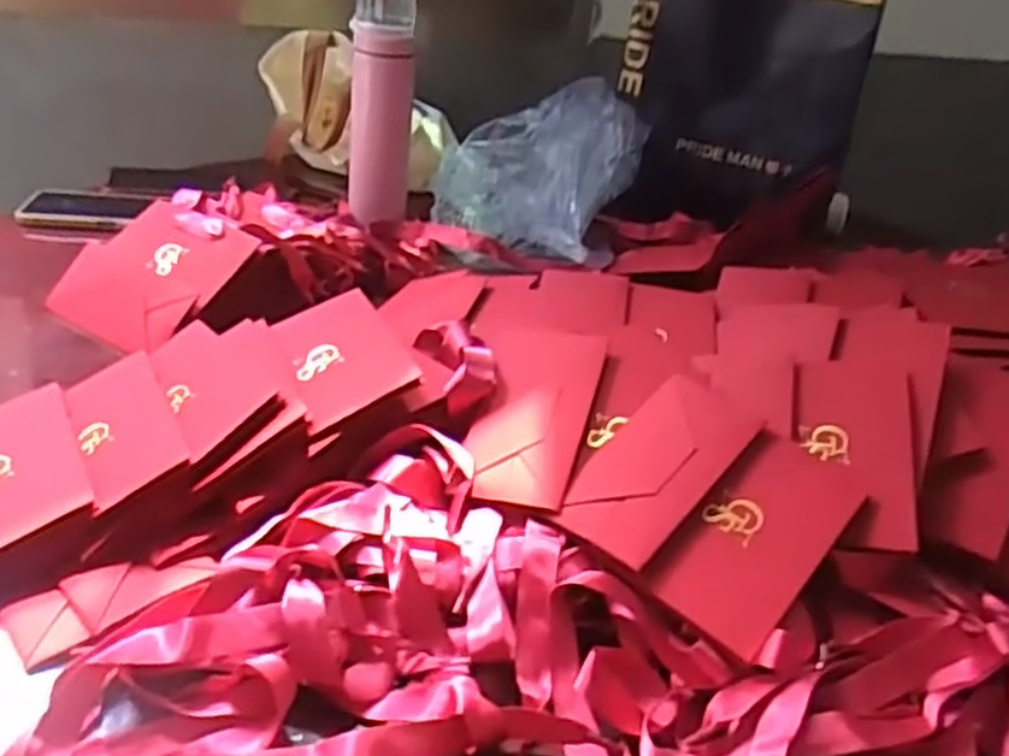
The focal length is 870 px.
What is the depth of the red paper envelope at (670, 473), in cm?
51.5
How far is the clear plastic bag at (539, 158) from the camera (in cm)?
99.2
